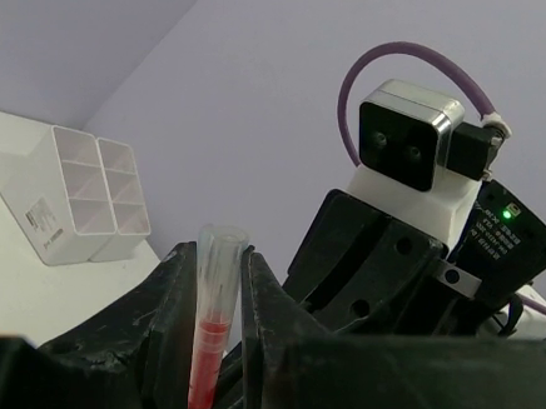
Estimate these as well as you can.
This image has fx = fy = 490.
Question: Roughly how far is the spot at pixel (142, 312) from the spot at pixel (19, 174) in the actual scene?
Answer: 672 mm

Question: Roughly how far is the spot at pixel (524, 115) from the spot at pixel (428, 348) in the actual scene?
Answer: 849 mm

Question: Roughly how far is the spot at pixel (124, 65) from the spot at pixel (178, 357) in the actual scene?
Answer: 986 mm

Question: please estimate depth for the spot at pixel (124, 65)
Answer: 986 mm

